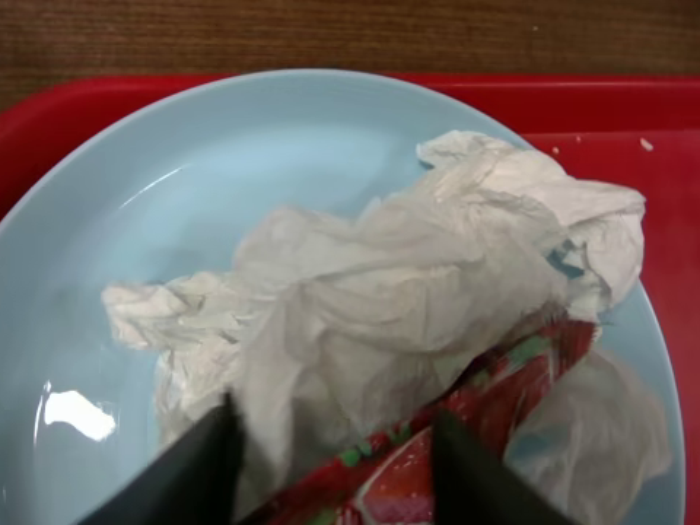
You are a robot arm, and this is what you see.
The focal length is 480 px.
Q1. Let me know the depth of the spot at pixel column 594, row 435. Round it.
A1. about 11 cm

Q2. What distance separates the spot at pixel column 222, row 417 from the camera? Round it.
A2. about 9 cm

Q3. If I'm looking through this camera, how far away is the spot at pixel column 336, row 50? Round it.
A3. about 16 cm

